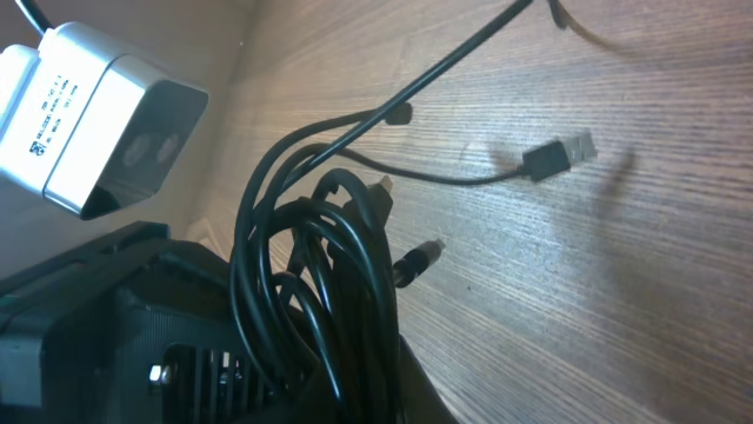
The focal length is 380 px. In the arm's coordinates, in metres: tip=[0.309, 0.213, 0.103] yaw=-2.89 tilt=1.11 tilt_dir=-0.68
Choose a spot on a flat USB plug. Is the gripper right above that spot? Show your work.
Flat USB plug: pixel (562, 153)
Where the gripper would land: (576, 356)
Offset right in the image ≈ 0.011 m (as if seen from straight overhead; perspective puts the point's pixel left of the landing spot)
Offset up in the image ≈ 0.094 m
Image right, in the arm's axes = (cos(yaw), sin(yaw)) = (cos(-2.89), sin(-2.89)) = (-0.969, -0.249)
Image up, in the arm's axes = (-sin(yaw), cos(yaw)) = (0.249, -0.969)
Move = offset right * image right + offset up * image up = 0.011 * (-0.969, -0.249) + 0.094 * (0.249, -0.969) = (0.013, -0.094) m
New position = tip + move = (0.309, 0.213) + (0.013, -0.094) = (0.322, 0.119) m
Distance to move = sqrt(0.013^2 + (-0.094)^2) = 0.095 m
Lined up (within 0.02 m)? 0.095 >= 0.02, so no
